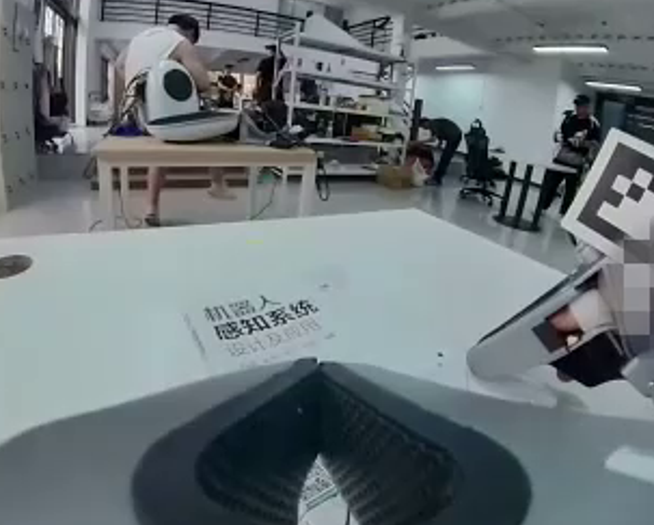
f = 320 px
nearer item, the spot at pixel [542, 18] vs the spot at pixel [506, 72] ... The spot at pixel [542, 18].
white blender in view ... 0.
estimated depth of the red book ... Not found.
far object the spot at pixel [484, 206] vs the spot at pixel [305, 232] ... The spot at pixel [484, 206].
